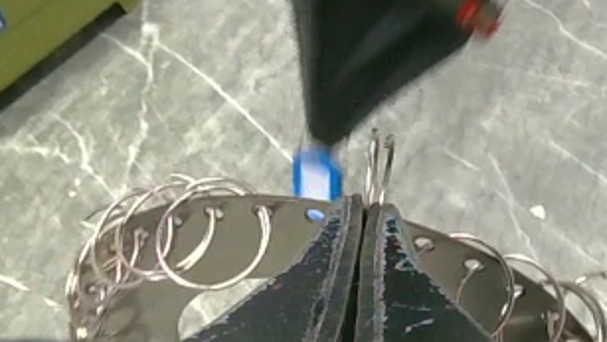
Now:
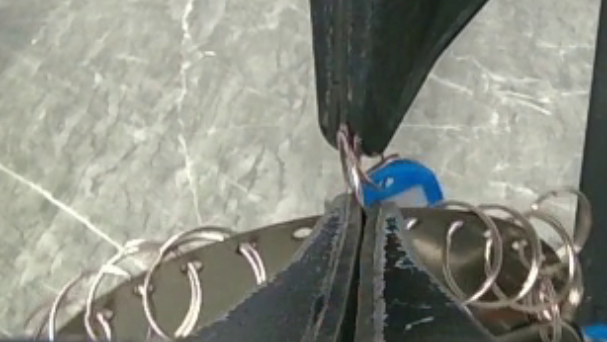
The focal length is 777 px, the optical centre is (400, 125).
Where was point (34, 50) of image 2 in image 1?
out of view
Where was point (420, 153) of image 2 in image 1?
[548, 101]
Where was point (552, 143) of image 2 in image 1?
out of view
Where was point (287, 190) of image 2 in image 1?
[423, 115]
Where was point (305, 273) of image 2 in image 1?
on the gripper
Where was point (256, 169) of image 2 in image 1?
hidden
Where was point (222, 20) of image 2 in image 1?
out of view
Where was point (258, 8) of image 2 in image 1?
out of view
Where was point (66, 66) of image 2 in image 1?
out of view
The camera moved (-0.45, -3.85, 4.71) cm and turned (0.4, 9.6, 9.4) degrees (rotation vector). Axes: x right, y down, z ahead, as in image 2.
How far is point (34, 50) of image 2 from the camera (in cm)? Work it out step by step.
In image 1: out of view, so can't triangulate
Depth ≈ 60.3 cm
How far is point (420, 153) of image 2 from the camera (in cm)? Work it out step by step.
In image 1: (548, 101)
Lens distortion: small
Corrected for the turn = (548, 101) rotated by (-0.4, -9.6, -9.4) degrees = (411, 94)
Shift in y = 94 - 153 = -59 px
Pixels from centre = 94 - 125 = -31 px
Depth = (focal length * move down - pixels from centre * move ahead) / shift = (777 * (-3.85) - (-31) * 4.71) / (-59) = (-2991.45 - (-146.01)) / (-59) = -2845.44 / (-59) = 48.2 cm
